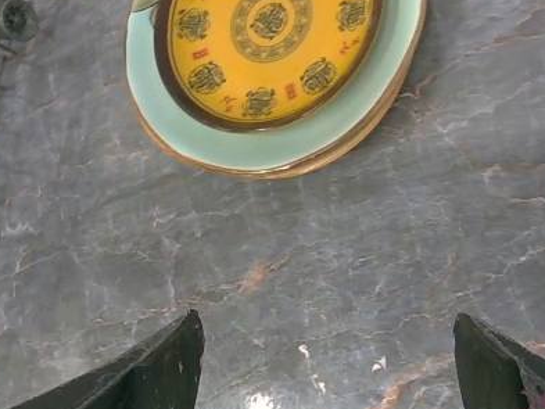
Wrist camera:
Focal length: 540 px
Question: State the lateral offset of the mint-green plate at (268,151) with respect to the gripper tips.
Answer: Left: 1.4 in

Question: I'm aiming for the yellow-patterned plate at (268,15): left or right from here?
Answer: Left

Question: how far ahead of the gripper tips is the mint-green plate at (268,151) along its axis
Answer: Approximately 6.7 in

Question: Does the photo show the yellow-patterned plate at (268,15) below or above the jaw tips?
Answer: Above

